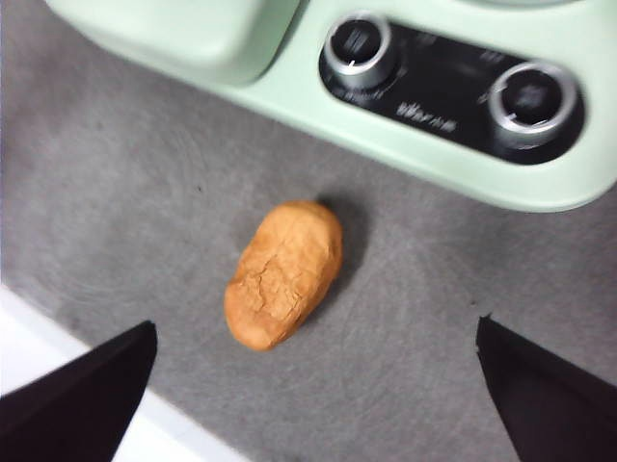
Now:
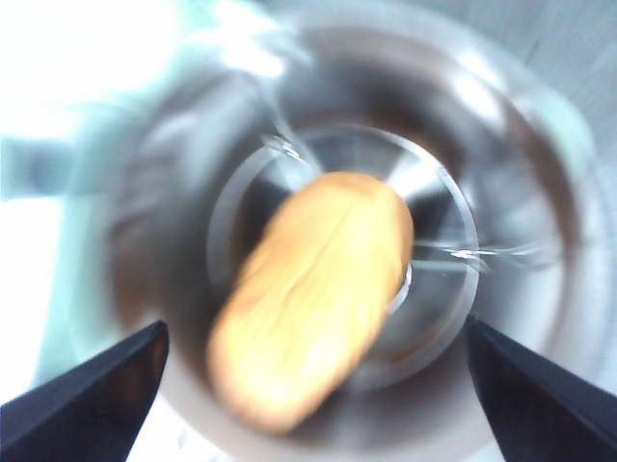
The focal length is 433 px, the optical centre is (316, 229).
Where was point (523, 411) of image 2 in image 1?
on the gripper
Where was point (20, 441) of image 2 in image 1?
on the gripper
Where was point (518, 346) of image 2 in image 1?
on the gripper
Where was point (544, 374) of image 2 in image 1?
on the gripper
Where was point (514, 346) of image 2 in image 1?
on the gripper
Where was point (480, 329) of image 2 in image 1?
on the gripper
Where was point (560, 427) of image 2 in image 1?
on the gripper
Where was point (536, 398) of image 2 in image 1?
on the gripper
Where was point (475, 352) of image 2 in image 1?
on the gripper
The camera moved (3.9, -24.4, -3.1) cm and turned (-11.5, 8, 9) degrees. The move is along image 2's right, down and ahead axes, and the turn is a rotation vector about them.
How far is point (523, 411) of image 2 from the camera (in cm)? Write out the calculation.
Match in image 1: it moves with the camera, so can't triangulate
Depth by eye ≈ 9.3 cm
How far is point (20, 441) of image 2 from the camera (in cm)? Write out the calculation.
Match in image 1: it moves with the camera, so can't triangulate
Depth by eye ≈ 7.0 cm
